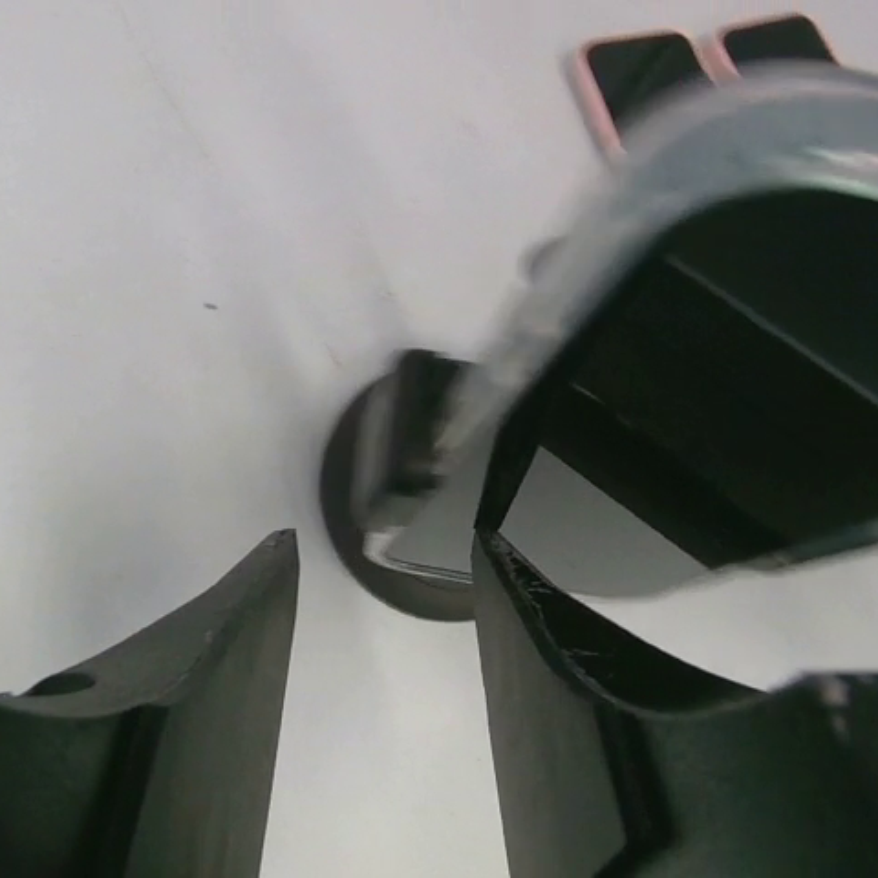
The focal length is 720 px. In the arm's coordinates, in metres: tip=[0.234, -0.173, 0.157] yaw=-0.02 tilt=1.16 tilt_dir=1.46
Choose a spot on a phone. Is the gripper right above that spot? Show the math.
Phone: at (624, 74)
Spot straight below the gripper: (317, 586)
Error right in the image ≈ 0.160 m
Error up in the image ≈ 0.271 m
Image right, in the arm's axes = (cos(yaw), sin(yaw)) = (cos(-0.02), sin(-0.02)) = (1.000, -0.020)
Image up, in the arm's axes = (-sin(yaw), cos(yaw)) = (0.020, 1.000)
Move = error right × image right + error up × image up = 0.160 × (1.000, -0.020) + 0.271 × (0.020, 1.000) = (0.165, 0.268) m
Goal = tip + move = (0.234, -0.173) + (0.165, 0.268) = (0.399, 0.095) m
Length of the move = √(0.165² + 0.268²) = 0.315 m
Lined up (within 0.02 m)? 0.315 ≥ 0.02, so no
